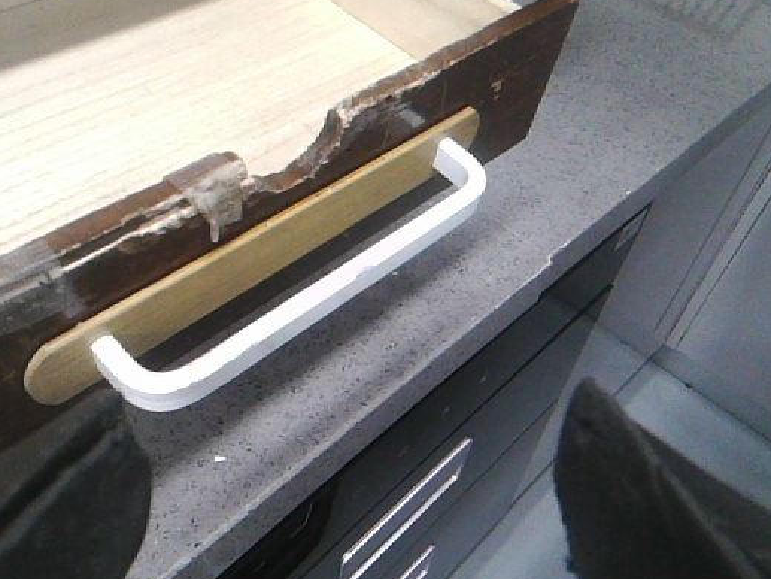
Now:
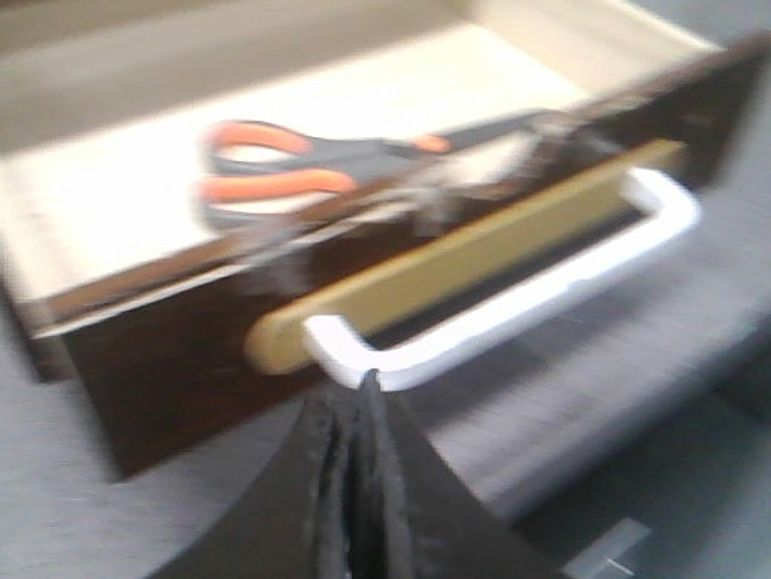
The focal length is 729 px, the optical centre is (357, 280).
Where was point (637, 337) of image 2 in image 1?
[457, 285]
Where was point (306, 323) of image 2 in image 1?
[87, 346]
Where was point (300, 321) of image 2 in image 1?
[76, 347]
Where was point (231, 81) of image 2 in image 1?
[1, 50]
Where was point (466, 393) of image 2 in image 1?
[295, 361]
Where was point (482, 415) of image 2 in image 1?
[312, 382]
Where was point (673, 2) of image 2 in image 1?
out of view
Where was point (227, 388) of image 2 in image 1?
[3, 426]
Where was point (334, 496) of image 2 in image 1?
on the gripper
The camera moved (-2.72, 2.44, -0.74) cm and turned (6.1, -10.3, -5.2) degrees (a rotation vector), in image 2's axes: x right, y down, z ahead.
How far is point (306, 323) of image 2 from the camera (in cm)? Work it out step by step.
Match in image 1: (87, 346)
Lens distortion: small
With the camera's turn undone = (87, 346) rotated by (-6.1, 10.3, 5.2) degrees = (217, 402)
Parallax in x = 217 - 306 = -89 px
Pixels from centre = 217 - 357 = -140 px
Depth = (focal length * move right - pixels from centre * move ahead) / parallax = (729 * (-2.72) - (-140) * (-0.74)) / (-89) = (-1982.88 - 103.6) / (-89) = -2086.48 / (-89) = 23.4 cm
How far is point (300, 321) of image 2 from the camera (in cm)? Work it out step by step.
Match in image 1: (76, 347)
Lens distortion: small
With the camera's turn undone = (76, 347) rotated by (-6.1, 10.3, 5.2) degrees = (207, 402)
Parallax in x = 207 - 300 = -93 px
Pixels from centre = 207 - 357 = -150 px
Depth = (focal length * move right - pixels from centre * move ahead) / parallax = (729 * (-2.72) - (-150) * (-0.74)) / (-93) = (-1982.88 - 111) / (-93) = -2093.88 / (-93) = 22.5 cm
